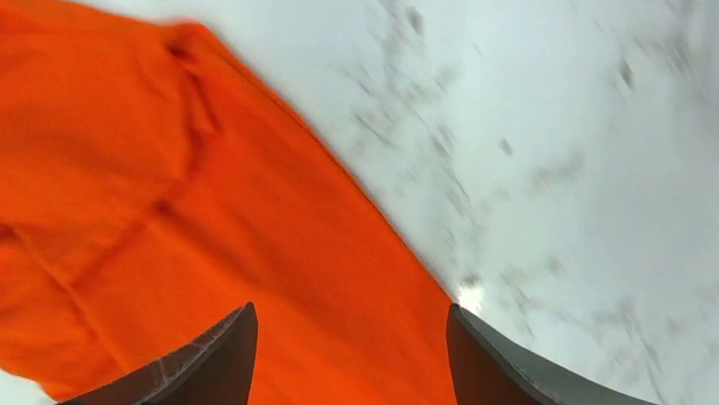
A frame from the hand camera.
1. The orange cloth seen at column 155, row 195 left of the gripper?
yes
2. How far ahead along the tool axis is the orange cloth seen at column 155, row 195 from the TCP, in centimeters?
14.6 cm
